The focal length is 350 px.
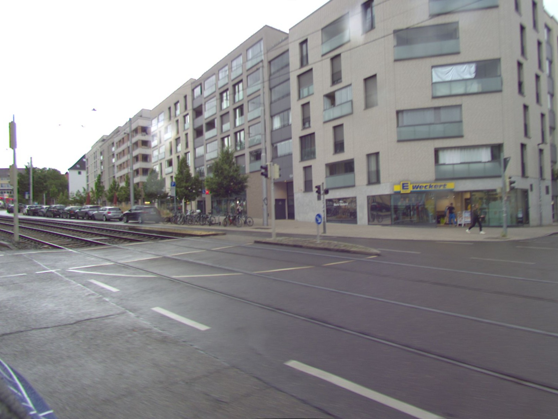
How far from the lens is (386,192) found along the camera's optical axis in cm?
2517

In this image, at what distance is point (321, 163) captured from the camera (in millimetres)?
30574

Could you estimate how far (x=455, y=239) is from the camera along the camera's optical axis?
59.6 ft

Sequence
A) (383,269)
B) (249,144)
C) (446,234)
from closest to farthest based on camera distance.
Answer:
1. (383,269)
2. (446,234)
3. (249,144)

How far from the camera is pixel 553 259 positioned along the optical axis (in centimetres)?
1001

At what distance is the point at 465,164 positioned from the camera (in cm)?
2397

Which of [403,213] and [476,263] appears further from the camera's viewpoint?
[403,213]

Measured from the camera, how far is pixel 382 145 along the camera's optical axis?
83.5 feet

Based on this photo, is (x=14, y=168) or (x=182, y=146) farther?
(x=182, y=146)

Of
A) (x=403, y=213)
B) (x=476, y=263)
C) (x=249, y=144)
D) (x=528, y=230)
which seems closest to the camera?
(x=476, y=263)

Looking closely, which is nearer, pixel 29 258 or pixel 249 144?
pixel 29 258

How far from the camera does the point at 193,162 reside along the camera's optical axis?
5286 cm

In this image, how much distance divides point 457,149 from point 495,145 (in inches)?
98.3

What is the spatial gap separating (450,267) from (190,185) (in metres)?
31.3

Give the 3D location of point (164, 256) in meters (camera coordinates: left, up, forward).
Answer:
(3.94, -1.57, 12.20)

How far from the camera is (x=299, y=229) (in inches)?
1056

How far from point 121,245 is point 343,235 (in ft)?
40.0

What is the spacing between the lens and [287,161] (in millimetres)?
34797

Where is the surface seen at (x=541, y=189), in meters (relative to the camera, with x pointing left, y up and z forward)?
(-19.55, 1.48, 25.04)

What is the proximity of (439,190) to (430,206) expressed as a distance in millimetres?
42295

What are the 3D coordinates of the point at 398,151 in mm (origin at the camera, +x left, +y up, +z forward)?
(-8652, 4109, 24812)

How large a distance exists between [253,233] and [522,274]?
57.9 ft

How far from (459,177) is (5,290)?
2484 centimetres
